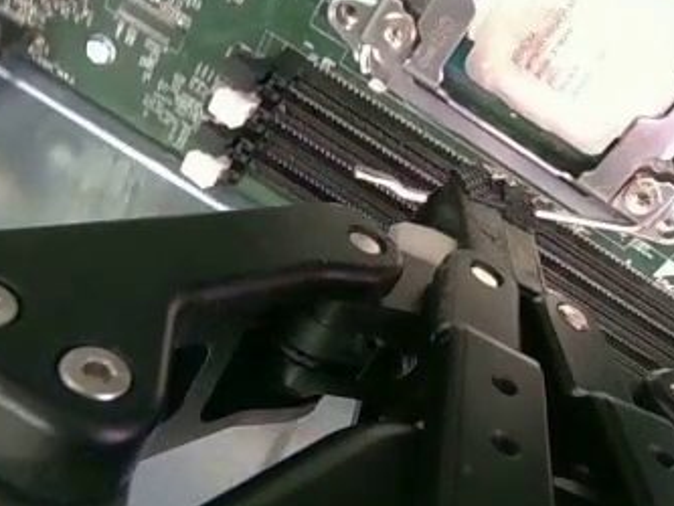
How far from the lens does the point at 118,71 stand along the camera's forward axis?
8.68 inches

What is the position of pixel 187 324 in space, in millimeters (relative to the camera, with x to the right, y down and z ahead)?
(-16, 8, 87)

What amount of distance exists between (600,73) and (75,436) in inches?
5.53

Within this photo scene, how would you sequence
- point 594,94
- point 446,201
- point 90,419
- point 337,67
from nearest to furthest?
point 90,419 < point 446,201 < point 594,94 < point 337,67

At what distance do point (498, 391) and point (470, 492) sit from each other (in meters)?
0.02

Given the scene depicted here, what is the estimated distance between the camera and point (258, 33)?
20.1cm

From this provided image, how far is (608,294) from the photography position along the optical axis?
0.21 metres

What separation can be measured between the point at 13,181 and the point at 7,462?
144 mm

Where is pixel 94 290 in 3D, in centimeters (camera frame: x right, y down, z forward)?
(-2.3, 0.4, 8.0)

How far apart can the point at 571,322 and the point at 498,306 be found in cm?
1.7

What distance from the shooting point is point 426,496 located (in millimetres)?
73

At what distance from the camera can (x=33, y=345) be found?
0.07 meters

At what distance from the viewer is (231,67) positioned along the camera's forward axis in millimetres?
189

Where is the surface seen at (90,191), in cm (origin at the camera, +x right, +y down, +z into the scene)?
(-6.2, -1.5, 21.0)

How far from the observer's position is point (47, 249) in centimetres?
8.2

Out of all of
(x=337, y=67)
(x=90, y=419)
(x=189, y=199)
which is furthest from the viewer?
(x=189, y=199)

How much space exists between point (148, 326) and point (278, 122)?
0.445 ft

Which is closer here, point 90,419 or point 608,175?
point 90,419

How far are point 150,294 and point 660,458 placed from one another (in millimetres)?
61

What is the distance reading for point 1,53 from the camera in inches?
8.58

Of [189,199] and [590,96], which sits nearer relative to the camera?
[590,96]

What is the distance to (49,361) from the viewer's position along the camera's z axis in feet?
0.23

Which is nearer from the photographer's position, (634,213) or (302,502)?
(302,502)
